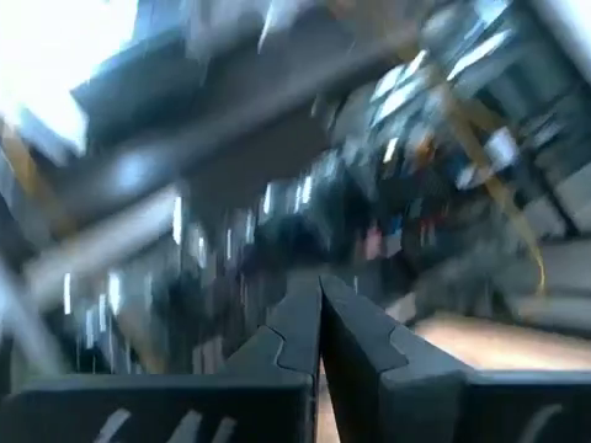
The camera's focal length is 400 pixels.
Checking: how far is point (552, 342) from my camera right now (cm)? 51.8 cm
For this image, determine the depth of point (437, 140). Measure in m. 3.519 m
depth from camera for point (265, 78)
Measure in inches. 137.2 in
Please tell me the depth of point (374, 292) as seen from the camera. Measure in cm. 357.1 cm
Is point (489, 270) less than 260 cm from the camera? Nope
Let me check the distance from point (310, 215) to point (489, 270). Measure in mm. 1552 mm
